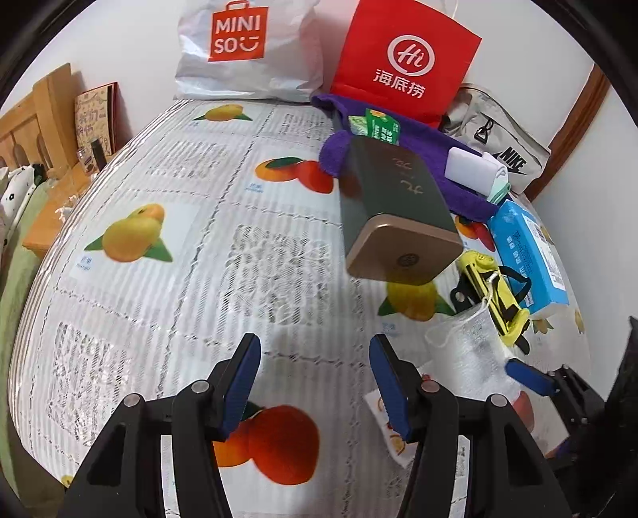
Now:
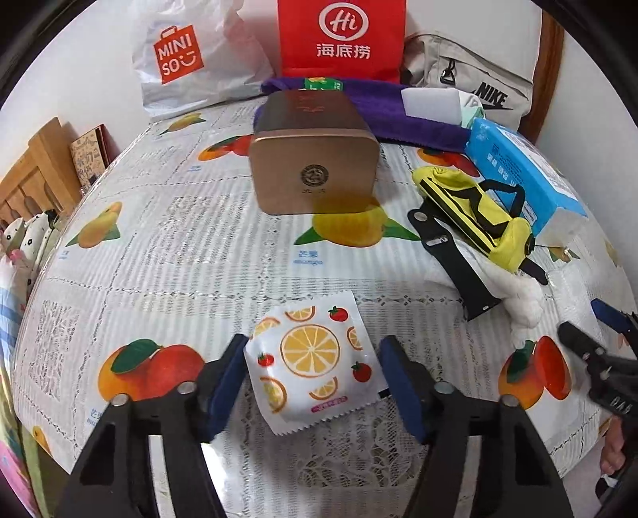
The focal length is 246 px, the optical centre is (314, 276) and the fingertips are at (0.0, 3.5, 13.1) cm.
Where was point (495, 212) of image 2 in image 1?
[507, 295]
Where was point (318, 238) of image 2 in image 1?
[393, 310]
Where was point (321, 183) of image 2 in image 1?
[409, 265]
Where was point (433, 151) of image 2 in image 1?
[465, 220]
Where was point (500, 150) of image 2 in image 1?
[521, 238]
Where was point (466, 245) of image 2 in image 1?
[489, 328]
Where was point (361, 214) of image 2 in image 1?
[421, 288]
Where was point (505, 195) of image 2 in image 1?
[516, 282]
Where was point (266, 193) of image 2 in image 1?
[361, 263]
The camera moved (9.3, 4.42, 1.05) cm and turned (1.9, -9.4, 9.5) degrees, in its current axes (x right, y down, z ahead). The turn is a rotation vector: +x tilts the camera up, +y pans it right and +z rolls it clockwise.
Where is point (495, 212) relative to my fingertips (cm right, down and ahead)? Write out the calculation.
In image 1: (507, 295)
Lens distortion: too large to triangulate
Depth ≈ 16.5 cm
Right of the camera ≈ 15.7 cm
Down from the camera ≈ -5.6 cm
From the fingertips = (right, down, depth) - fingertips = (15.7, -5.6, 16.5) - (0.0, 3.5, 13.1) = (15.7, -9.1, 3.4) cm
Between the fingers? no
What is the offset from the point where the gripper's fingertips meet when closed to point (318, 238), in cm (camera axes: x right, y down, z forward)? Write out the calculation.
In image 1: (393, 310)
Lens distortion: small
Without the rotation = (393, 310) rotated by (-1.9, 9.4, -9.5) degrees = (447, 303)
Shift in x = 447 - 318 = 129 px
Pixels from centre = 447 - 314 = 133 px
Depth = (focal length * move right - pixels from centre * move ahead) / shift = (246 * 9.3 - 133 * 1.05) / 129 = (2287.8 - 139.65) / 129 = 2148.15 / 129 = 16.7 cm
Right of the camera = (x - centre x) * depth / focal length = (318 - 314) * 16.7 / 246 = 0.3 cm
Down from the camera = (y - centre y) * depth / focal length = (238 - 276) * 16.7 / 246 = -2.6 cm
From the fingertips = (right, down, depth) - fingertips = (0.3, -2.6, 16.7) - (0.0, 3.5, 13.1) = (0.3, -6.1, 3.6) cm
Between the fingers? no
